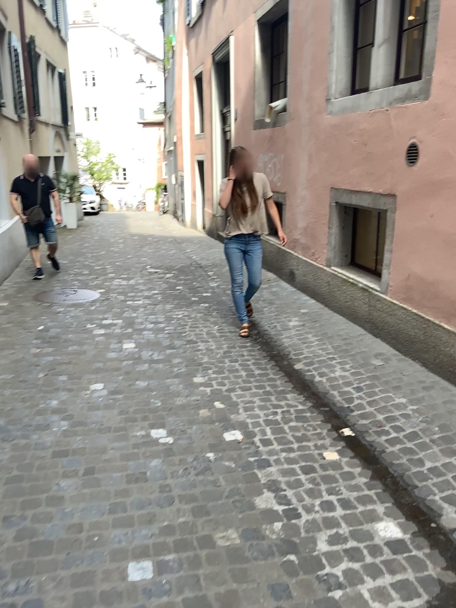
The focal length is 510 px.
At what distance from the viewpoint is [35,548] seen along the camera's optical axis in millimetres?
1956

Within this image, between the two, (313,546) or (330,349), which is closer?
(313,546)

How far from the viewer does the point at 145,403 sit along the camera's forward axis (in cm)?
323

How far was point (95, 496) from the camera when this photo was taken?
7.50 feet

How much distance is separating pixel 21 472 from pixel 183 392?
123cm

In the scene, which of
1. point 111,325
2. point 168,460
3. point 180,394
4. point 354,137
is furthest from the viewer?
point 111,325

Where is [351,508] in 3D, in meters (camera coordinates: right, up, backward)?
(0.56, -0.96, -2.30)

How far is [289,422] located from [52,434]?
137cm

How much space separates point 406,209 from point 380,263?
80cm

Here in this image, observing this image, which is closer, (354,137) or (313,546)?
(313,546)

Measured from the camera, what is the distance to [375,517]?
2.24 metres

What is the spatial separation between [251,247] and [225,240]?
0.82 feet

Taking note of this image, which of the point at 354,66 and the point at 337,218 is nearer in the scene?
the point at 354,66

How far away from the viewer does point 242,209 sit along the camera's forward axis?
4.35 metres

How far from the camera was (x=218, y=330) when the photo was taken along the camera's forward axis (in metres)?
4.75

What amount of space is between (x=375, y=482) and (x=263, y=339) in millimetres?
2111

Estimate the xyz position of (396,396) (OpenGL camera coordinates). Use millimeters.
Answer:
(1099, -644, -3279)

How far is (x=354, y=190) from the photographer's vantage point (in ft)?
14.4

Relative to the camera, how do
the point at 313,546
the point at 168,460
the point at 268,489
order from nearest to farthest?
1. the point at 313,546
2. the point at 268,489
3. the point at 168,460

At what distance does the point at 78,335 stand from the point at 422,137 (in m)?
3.16

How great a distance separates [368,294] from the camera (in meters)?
4.26

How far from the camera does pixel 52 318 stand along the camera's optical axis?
15.9 ft

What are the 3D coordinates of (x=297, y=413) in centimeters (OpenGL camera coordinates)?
(44, -73, -318)
